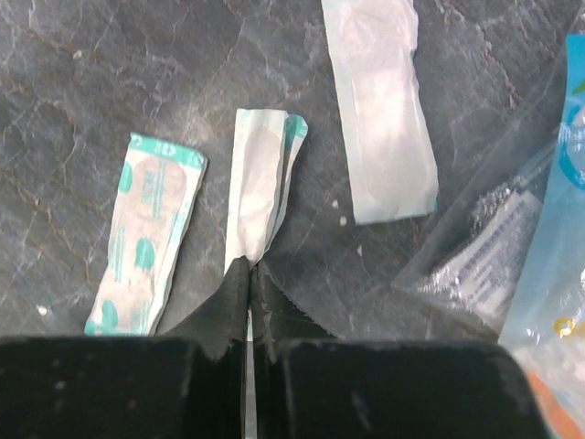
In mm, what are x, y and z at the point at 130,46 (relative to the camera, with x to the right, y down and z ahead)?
(-62, -66, 145)

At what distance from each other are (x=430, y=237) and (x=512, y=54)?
0.236 ft

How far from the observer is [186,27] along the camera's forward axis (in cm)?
14.5

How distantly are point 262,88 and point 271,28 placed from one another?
0.02 m

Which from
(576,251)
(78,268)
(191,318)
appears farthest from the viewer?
(78,268)

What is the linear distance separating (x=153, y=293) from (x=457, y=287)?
0.12 meters

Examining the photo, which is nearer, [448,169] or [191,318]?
[191,318]

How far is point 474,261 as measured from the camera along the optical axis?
0.504 feet

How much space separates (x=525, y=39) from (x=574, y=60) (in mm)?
26

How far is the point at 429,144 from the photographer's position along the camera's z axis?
146mm

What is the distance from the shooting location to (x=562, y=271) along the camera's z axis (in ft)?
0.46

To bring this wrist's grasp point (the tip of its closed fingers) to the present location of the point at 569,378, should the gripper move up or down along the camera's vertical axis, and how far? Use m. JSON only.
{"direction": "down", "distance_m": 0.038}

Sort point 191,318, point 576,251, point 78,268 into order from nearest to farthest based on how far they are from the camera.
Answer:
point 191,318, point 576,251, point 78,268

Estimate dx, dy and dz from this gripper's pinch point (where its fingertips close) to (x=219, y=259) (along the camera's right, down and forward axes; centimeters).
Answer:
(-1.4, -0.1, 0.9)

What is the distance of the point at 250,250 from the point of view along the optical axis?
0.480ft

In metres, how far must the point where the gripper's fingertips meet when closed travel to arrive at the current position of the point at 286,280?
0.02

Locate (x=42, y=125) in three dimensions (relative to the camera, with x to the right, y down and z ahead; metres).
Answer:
(-0.100, -0.038, 0.149)

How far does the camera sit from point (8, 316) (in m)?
0.16

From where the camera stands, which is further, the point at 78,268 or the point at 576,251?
the point at 78,268

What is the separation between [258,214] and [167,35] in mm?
76

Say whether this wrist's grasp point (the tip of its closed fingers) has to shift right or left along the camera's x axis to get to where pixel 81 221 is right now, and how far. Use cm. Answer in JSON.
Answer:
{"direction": "left", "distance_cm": 7.1}

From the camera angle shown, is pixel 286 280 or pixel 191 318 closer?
pixel 191 318

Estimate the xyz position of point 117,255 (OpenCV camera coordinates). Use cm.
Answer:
(-7.1, 1.5, 15.4)

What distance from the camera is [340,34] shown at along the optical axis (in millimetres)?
144

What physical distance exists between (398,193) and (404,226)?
0.050 ft

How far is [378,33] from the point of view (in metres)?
0.14

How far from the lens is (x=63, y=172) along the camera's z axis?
0.15 m
